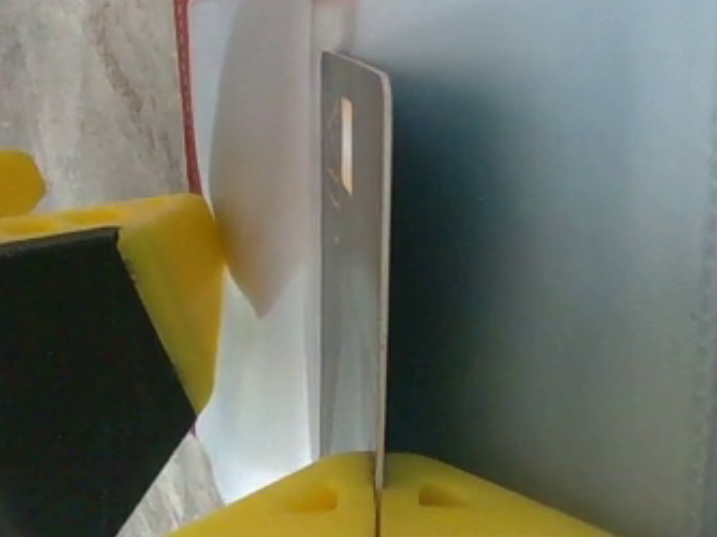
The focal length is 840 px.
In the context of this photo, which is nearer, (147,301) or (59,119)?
(147,301)

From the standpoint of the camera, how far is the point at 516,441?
0.301ft

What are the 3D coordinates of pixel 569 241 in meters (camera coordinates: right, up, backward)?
(0.020, 0.003, -0.080)

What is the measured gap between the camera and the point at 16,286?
0.393 ft

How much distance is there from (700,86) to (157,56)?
17.8cm

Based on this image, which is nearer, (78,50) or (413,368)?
(413,368)

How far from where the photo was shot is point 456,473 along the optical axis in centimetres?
8.8

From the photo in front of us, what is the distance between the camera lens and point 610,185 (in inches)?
2.94

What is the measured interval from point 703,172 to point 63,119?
0.309 metres

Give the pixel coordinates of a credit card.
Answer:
(353,291)

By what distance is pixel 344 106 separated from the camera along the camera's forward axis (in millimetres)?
104

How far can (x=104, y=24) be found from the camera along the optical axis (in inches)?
10.52

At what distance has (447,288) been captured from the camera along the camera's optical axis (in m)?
0.100

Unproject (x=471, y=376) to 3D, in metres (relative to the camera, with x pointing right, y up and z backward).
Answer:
(0.013, -0.012, -0.098)

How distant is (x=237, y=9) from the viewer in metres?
0.154

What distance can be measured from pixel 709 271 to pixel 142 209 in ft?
0.343
